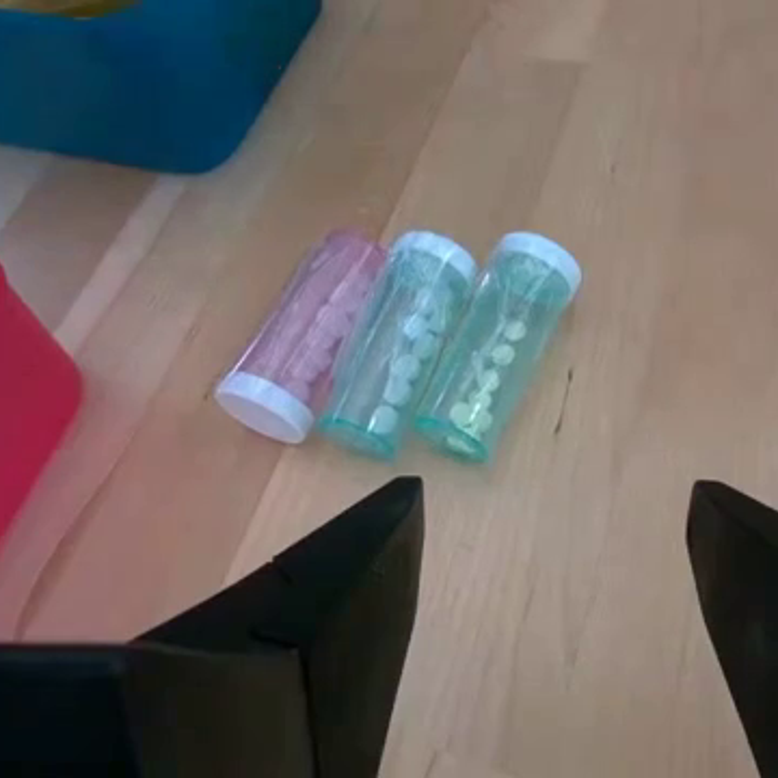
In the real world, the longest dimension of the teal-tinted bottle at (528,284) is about 6.5 centimetres.
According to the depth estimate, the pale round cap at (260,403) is 18.6 centimetres from the camera.
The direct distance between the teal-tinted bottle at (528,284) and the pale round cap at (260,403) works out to 8.0 centimetres.
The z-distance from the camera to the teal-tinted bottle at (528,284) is 19.9 centimetres.
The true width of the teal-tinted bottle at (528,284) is 2.5 centimetres.
